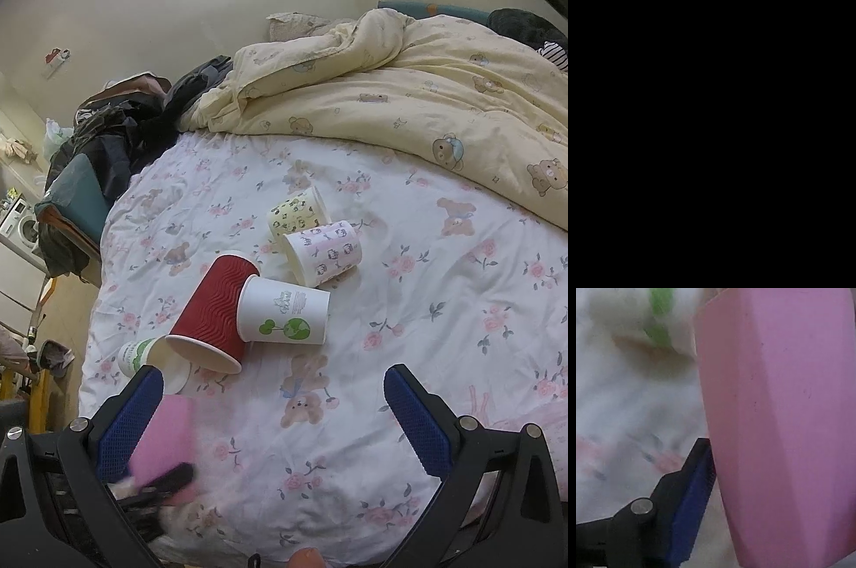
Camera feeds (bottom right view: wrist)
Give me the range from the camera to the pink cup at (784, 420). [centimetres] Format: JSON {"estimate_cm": 8.6}
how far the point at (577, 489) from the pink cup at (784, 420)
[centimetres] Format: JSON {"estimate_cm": 17.1}
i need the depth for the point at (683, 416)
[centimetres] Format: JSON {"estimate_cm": 22.6}
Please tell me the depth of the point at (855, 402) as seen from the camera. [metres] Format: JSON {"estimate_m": 0.088}
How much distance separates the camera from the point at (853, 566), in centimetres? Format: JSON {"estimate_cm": 20.3}
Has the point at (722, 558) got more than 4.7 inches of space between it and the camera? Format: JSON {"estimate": true}
